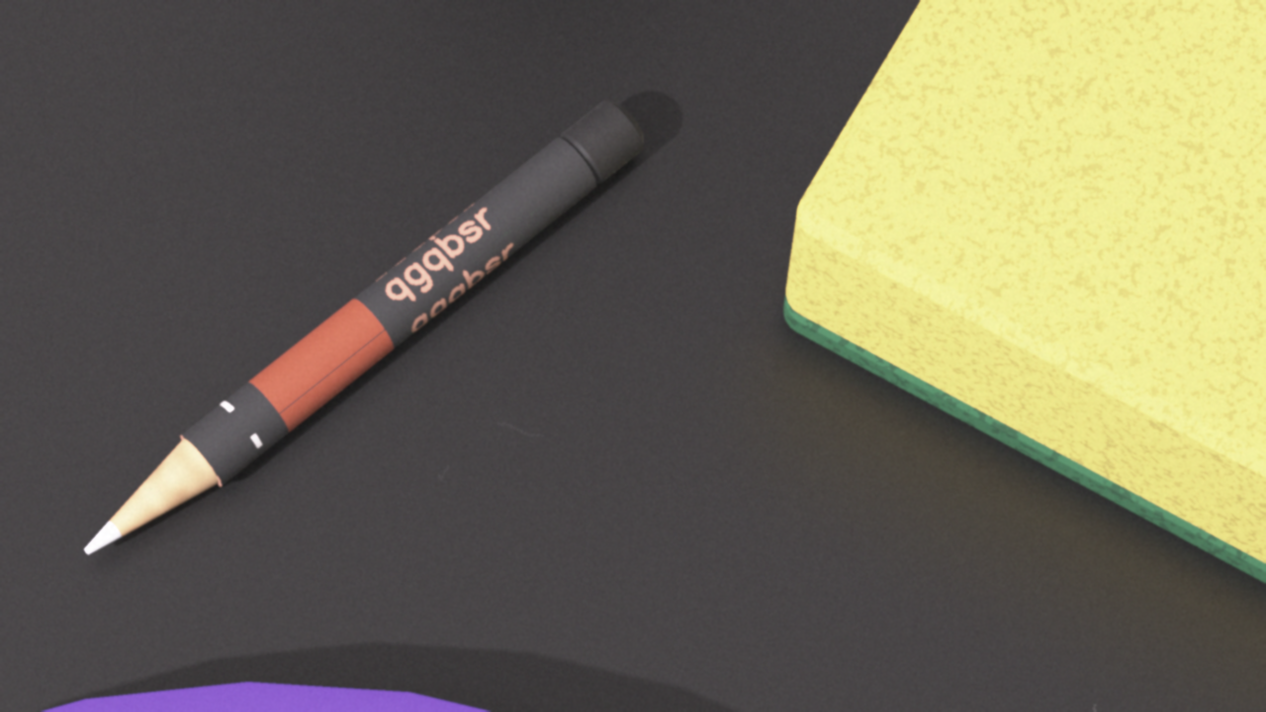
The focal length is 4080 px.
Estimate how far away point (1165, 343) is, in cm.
51.5
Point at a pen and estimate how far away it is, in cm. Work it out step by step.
Position in the image: (385, 314)
Endpoints: (86, 551), (633, 118)
Apparent span = sqrt((633 - 86)**2 + (551 - 118)**2) = 698 px
Real span ~ 9.5 cm
Distance = focal length * real span / apparent span = 4080 * 9.5 / 698 = 55.5 cm
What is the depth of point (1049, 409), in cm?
53.0
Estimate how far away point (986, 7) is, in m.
0.530
